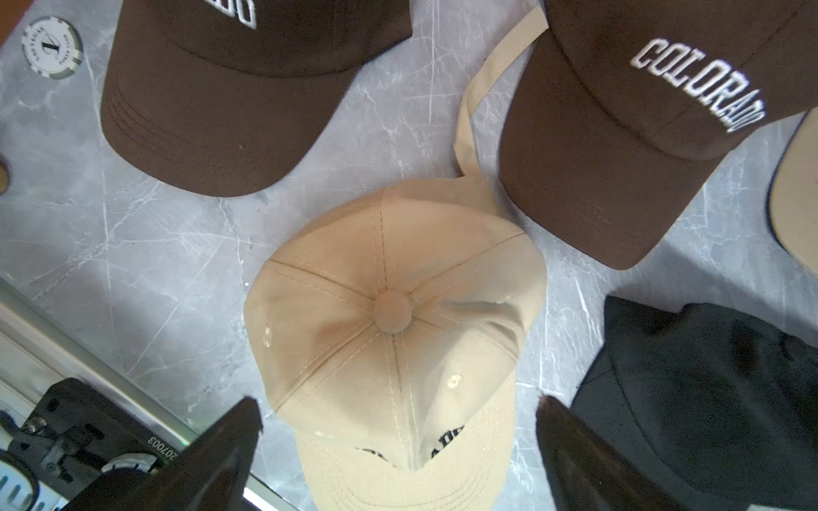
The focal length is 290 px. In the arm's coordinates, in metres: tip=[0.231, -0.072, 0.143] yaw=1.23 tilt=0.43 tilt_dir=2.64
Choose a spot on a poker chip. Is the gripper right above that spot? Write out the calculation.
Poker chip: at (64, 47)
Where the gripper would land: (396, 381)
Gap right in the image ~ -0.234 m
Gap up in the image ~ 0.185 m
Image right, in the arm's axes = (cos(yaw), sin(yaw)) = (cos(1.23), sin(1.23)) = (0.334, 0.942)
Image up, in the arm's axes = (-sin(yaw), cos(yaw)) = (-0.942, 0.334)
Move = gap right * image right + gap up * image up = -0.234 * (0.334, 0.942) + 0.185 * (-0.942, 0.334) = (-0.252, -0.159) m
New position = tip + move = (0.231, -0.072) + (-0.252, -0.159) = (-0.021, -0.231) m
Distance to move = sqrt((-0.252)**2 + (-0.159)**2) = 0.298 m
Lined up (within 0.02 m)? 0.298 >= 0.02, so no
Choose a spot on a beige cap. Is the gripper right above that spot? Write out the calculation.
Beige cap: at (393, 305)
Where the gripper would land: (396, 381)
Gap right in the image ~ -0.001 m
Gap up in the image ~ 0.029 m
Image right, in the arm's axes = (cos(yaw), sin(yaw)) = (cos(1.23), sin(1.23)) = (0.334, 0.942)
Image up, in the arm's axes = (-sin(yaw), cos(yaw)) = (-0.942, 0.334)
Move = gap right * image right + gap up * image up = -0.001 * (0.334, 0.942) + 0.029 * (-0.942, 0.334) = (-0.028, 0.009) m
New position = tip + move = (0.231, -0.072) + (-0.028, 0.009) = (0.203, -0.063) m
Distance to move = sqrt((-0.028)**2 + 0.009**2) = 0.029 m
Lined up (within 0.02 m)? 0.029 >= 0.02, so no
